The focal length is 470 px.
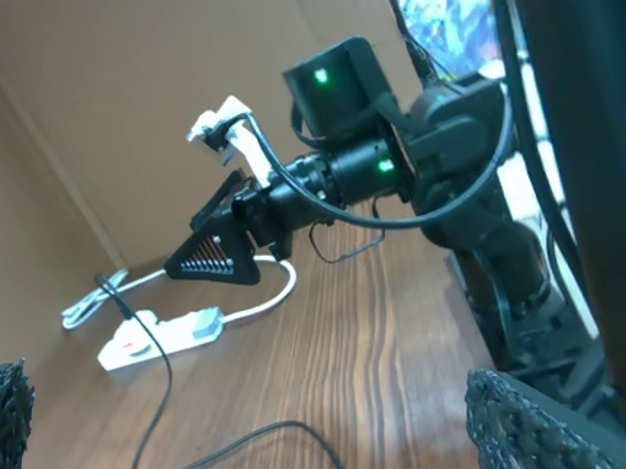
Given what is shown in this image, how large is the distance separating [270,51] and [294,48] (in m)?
0.04

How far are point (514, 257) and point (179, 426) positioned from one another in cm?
38.3

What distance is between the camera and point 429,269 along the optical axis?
59.4 centimetres

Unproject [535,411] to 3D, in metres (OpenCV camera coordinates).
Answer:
(0.037, 0.030, 0.084)

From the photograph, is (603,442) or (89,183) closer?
(603,442)

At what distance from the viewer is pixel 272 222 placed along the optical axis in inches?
14.69

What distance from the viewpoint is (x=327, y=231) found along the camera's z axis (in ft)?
2.71

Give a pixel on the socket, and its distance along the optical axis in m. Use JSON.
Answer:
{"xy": [163, 341], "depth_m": 0.662}

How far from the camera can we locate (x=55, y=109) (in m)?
0.93

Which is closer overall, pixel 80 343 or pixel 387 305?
pixel 387 305

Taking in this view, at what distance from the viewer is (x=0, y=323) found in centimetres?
78.7

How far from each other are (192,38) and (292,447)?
738mm

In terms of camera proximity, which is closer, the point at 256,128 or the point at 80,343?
the point at 256,128

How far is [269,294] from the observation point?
0.71 metres

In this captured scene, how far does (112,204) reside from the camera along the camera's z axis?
101.7cm

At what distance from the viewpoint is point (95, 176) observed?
0.99 metres

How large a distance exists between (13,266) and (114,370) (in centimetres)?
35.4

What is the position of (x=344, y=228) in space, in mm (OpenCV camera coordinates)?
(52, -10, 810)
